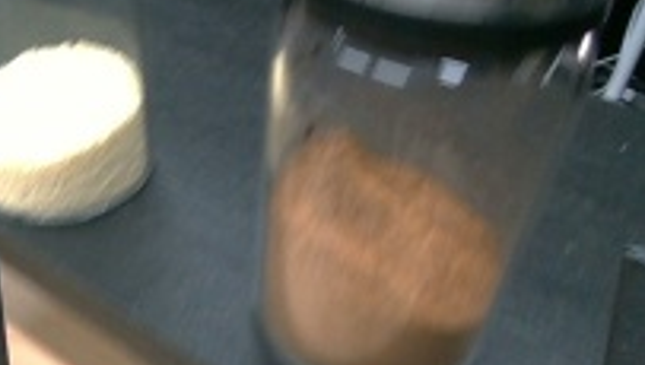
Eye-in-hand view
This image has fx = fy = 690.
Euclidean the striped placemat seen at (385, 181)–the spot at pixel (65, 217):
Not in the image
brown jar in view:
Yes
